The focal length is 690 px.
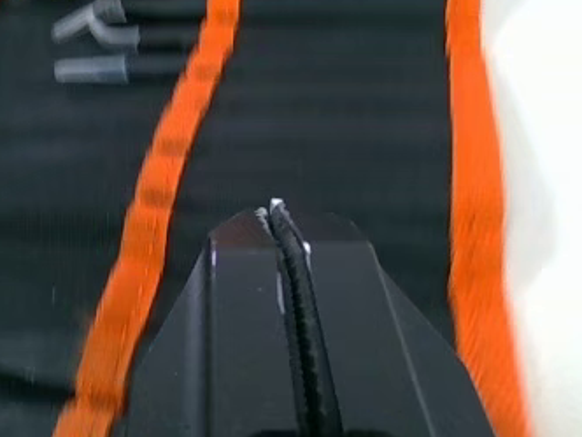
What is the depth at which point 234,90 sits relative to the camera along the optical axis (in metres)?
0.17

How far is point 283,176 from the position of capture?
145 mm

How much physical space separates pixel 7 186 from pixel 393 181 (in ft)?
0.28

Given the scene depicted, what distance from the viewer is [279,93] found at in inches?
6.47

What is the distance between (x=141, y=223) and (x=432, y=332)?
8.4cm

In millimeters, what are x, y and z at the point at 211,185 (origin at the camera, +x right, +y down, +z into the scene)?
(-17, -7, 146)

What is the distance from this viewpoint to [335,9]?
183 mm

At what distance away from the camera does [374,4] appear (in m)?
0.18

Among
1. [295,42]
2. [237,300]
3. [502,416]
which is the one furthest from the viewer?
[295,42]

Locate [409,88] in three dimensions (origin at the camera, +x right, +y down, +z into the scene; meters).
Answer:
(0.027, -0.030, 0.159)

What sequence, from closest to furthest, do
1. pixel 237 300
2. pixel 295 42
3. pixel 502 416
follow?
pixel 237 300, pixel 502 416, pixel 295 42

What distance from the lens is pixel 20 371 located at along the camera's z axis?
121 mm

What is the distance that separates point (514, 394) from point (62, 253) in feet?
0.29

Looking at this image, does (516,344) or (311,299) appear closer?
(311,299)

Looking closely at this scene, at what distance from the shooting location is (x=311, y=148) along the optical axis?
150 mm

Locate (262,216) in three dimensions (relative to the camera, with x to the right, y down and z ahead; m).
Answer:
(-0.004, 0.000, 0.091)

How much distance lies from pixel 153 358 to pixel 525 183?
3.64 inches

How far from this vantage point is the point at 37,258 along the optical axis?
13.9 cm

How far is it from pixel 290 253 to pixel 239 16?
126mm

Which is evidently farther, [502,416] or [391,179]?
[391,179]

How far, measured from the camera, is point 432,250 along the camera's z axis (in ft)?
0.42

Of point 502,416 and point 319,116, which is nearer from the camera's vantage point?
point 502,416

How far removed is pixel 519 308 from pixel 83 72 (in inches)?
4.96
